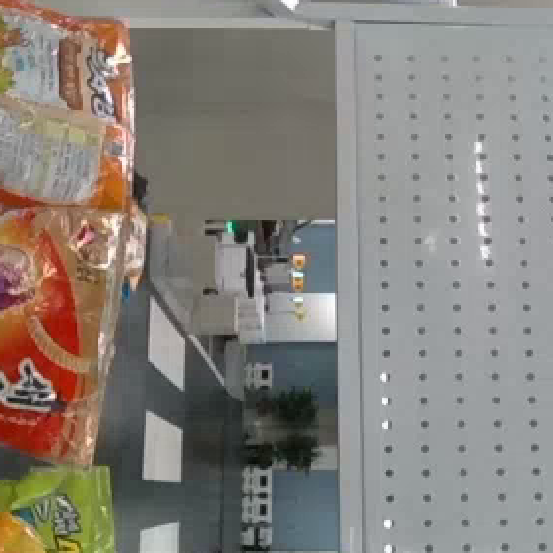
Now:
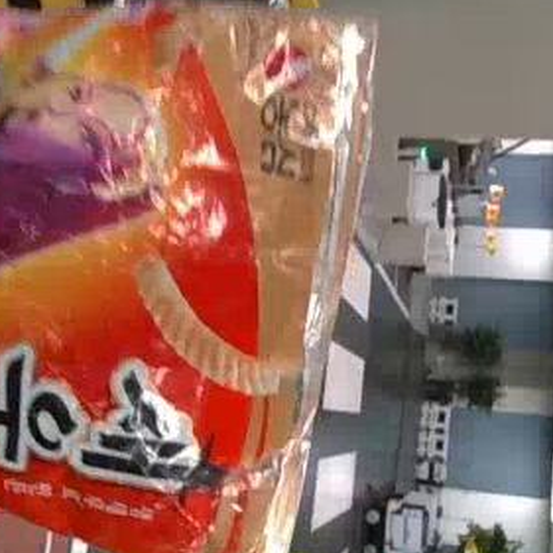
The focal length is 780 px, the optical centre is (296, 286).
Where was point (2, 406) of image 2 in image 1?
out of view
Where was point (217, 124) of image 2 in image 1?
[57, 260]
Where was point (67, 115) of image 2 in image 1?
out of view
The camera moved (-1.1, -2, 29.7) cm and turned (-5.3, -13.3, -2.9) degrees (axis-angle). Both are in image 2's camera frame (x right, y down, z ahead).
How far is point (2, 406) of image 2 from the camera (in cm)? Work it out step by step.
In image 1: out of view, so can't triangulate
Estimated depth: about 17.9 cm
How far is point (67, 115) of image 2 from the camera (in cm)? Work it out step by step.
In image 1: out of view, so can't triangulate
Estimated depth: about 17.8 cm
